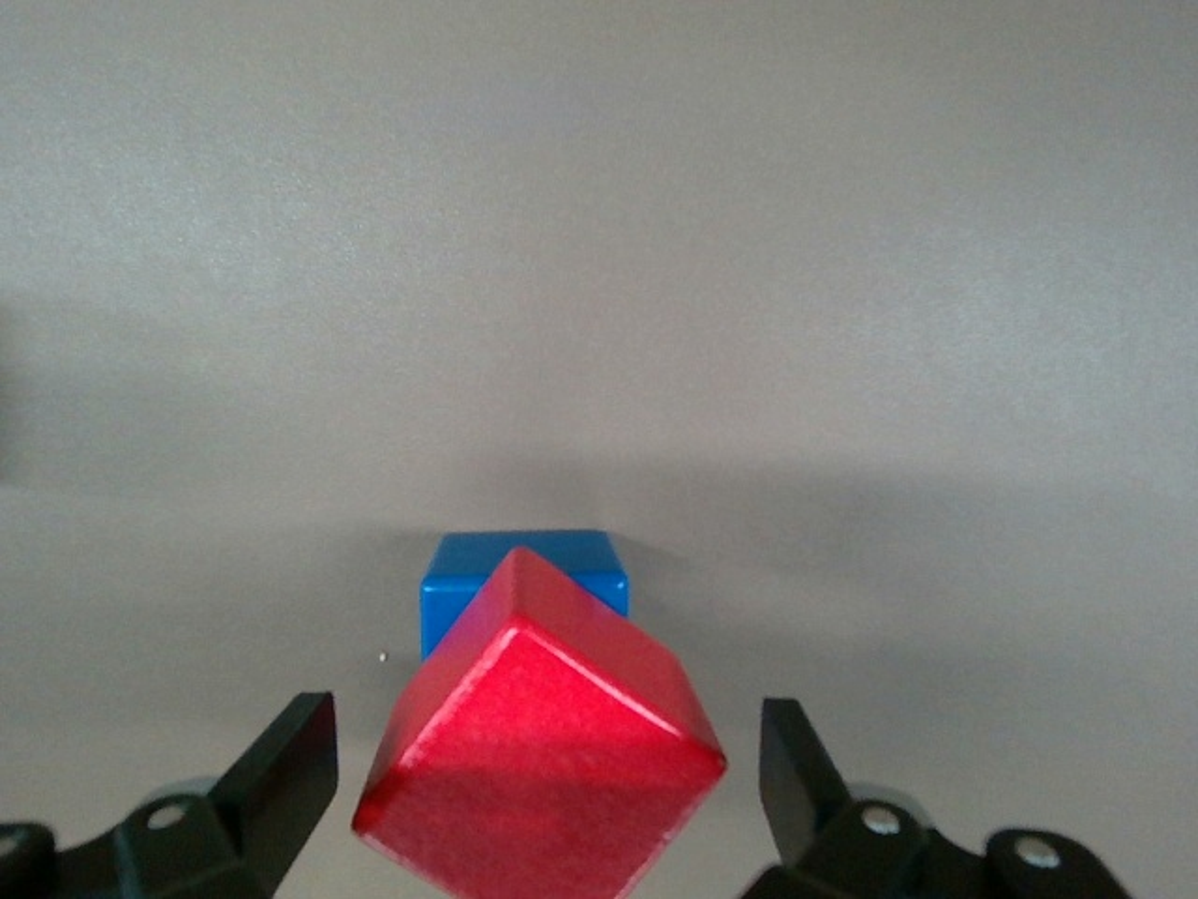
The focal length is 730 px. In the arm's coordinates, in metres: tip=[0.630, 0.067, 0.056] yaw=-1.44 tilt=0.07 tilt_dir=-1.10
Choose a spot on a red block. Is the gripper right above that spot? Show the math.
Red block: pixel (551, 753)
Going straight down, the gripper lands at: (555, 716)
Gap right in the picture ≈ -0.002 m
Gap up in the picture ≈ 0.011 m, after correcting for the viewing angle (in raw pixels, the point is below the landing spot)
Picture right, in the arm's axes = (cos(yaw), sin(yaw)) = (cos(-1.44), sin(-1.44)) = (0.130, -0.991)
Picture up, in the arm's axes = (-sin(yaw), cos(yaw)) = (0.991, 0.130)
Move = gap right × picture right + gap up × picture up = -0.002 × (0.130, -0.991) + 0.011 × (0.991, 0.130) = (0.011, 0.003) m
Goal = tip + move = (0.630, 0.067) + (0.011, 0.003) = (0.641, 0.070) m
Length of the move = √(0.011² + 0.003²) = 0.011 m
Lined up (within 0.02 m)? 0.011 < 0.02, so yes
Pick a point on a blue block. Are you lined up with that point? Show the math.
Blue block: pixel (463, 562)
Going straight down, the gripper lands at: (555, 716)
Gap right in the picture ≈ -0.023 m
Gap up in the picture ≈ 0.029 m
Picture right, in the arm's axes = (cos(yaw), sin(yaw)) = (cos(-1.44), sin(-1.44)) = (0.130, -0.991)
Picture up, in the arm's axes = (-sin(yaw), cos(yaw)) = (0.991, 0.130)
Move = gap right × picture right + gap up × picture up = -0.023 × (0.130, -0.991) + 0.029 × (0.991, 0.130) = (0.026, 0.027) m
Goal = tip + move = (0.630, 0.067) + (0.026, 0.027) = (0.656, 0.094) m
Length of the move = √(0.026² + 0.027²) = 0.037 m
Lined up (within 0.02 m)? 0.037 ≥ 0.02, so no
